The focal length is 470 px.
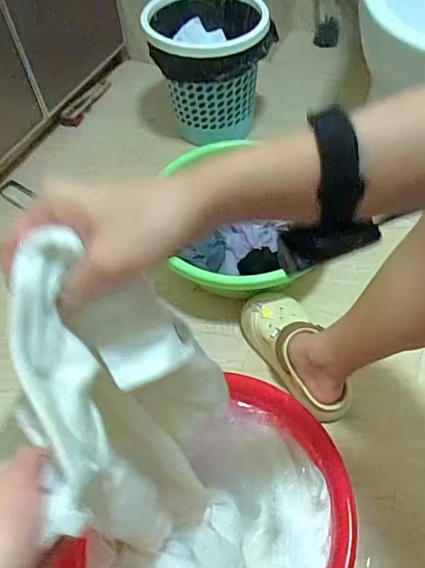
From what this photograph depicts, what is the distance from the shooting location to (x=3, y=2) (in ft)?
3.15

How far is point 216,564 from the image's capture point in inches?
23.10

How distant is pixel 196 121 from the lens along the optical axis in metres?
1.09

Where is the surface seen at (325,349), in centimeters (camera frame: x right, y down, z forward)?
(17.0, 9.7, 69.1)

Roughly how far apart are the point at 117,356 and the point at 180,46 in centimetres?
79.3

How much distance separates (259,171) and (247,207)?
2.3 centimetres

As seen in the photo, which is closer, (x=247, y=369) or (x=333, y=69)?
(x=247, y=369)

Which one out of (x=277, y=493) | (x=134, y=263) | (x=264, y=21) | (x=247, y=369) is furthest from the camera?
(x=264, y=21)

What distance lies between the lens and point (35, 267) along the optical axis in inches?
10.37

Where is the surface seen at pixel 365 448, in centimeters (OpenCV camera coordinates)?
(24.6, 26.1, 73.4)

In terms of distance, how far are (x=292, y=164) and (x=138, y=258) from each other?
0.334ft

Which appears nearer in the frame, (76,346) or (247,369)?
(76,346)

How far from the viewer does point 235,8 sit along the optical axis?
1063mm

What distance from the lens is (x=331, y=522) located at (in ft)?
1.95

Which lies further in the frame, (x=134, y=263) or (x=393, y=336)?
(x=393, y=336)

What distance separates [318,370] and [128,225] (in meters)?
0.51

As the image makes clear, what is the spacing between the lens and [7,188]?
109.2 cm

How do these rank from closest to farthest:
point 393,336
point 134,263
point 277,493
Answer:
1. point 134,263
2. point 393,336
3. point 277,493

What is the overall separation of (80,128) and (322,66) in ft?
2.26

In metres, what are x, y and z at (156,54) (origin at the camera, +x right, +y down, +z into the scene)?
(-0.107, -0.460, 0.968)

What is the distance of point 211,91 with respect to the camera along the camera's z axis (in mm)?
1007

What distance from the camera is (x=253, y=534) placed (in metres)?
0.60

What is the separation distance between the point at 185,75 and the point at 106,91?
374 millimetres
